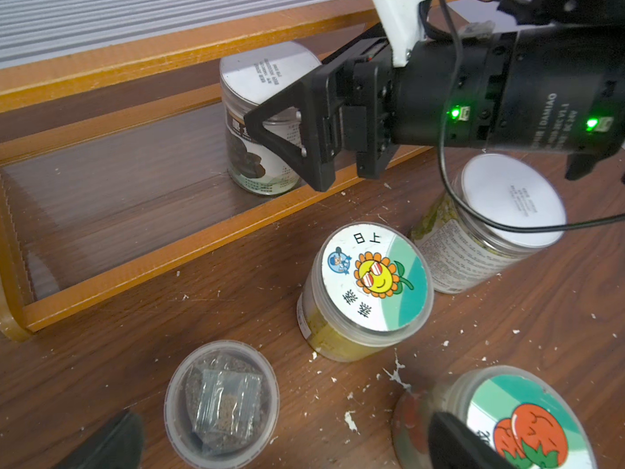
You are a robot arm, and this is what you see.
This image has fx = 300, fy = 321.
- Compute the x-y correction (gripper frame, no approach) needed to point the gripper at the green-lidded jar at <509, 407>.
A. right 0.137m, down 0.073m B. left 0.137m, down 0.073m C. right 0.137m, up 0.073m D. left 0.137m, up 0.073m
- A
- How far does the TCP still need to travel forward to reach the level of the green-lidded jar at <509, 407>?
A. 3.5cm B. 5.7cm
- B
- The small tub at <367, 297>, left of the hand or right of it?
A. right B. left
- A
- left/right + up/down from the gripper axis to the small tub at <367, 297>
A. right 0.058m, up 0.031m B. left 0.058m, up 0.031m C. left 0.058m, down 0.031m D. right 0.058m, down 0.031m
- D
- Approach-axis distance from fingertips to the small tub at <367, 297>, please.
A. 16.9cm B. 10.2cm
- B
